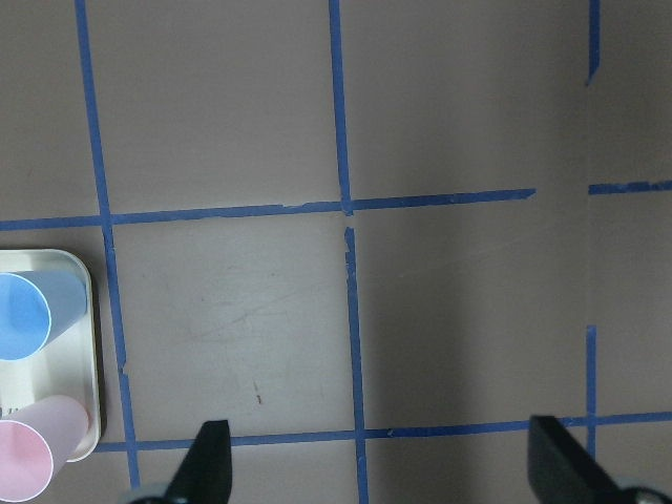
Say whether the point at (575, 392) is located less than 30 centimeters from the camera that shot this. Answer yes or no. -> No
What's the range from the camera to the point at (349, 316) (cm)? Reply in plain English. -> 49.4 centimeters or so.
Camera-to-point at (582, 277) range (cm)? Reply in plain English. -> 48.7 centimeters.
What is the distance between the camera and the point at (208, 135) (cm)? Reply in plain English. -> The point at (208, 135) sits about 47.3 centimeters away.
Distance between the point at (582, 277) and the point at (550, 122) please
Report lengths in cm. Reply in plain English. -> My estimate is 15.7 centimeters.
